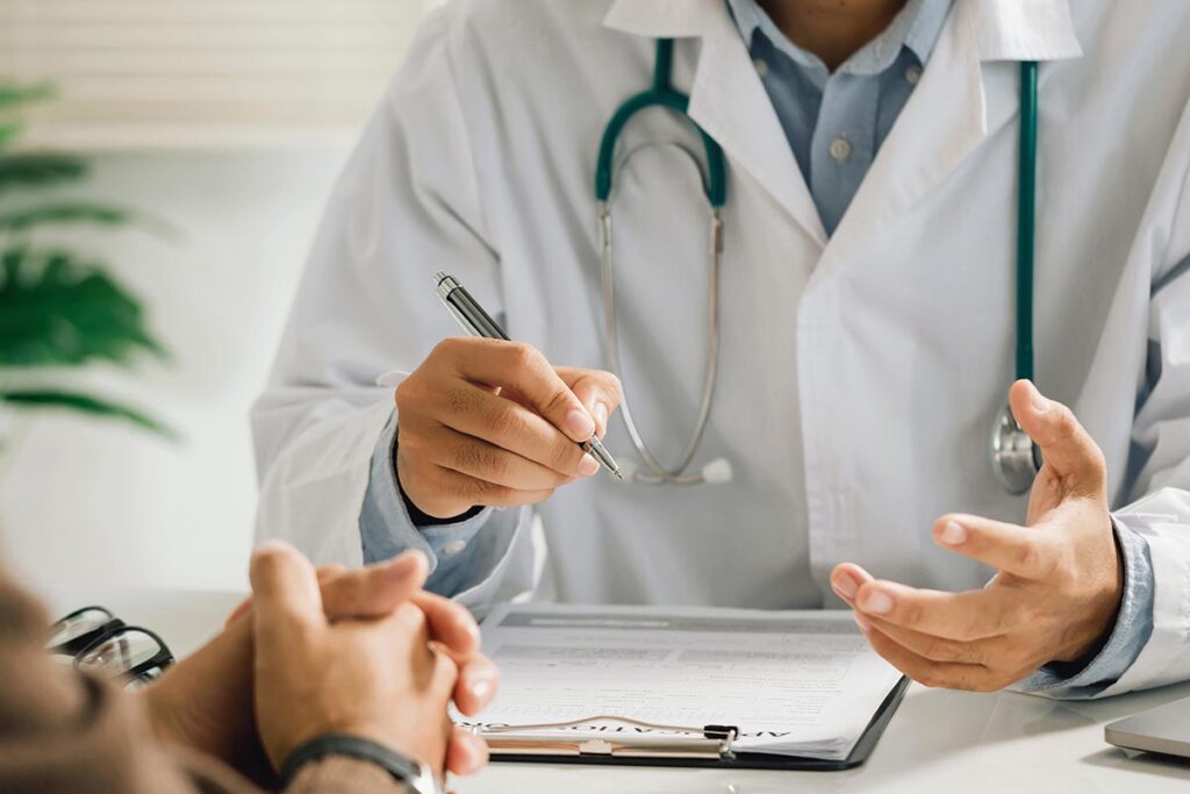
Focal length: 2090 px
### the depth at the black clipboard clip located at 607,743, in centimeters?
97.8 cm

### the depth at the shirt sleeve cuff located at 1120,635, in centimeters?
103.2 cm

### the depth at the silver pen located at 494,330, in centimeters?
115.5 cm

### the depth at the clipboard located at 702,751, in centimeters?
97.0 cm

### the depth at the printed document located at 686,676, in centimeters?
107.4 cm

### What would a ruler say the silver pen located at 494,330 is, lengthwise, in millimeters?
153 mm

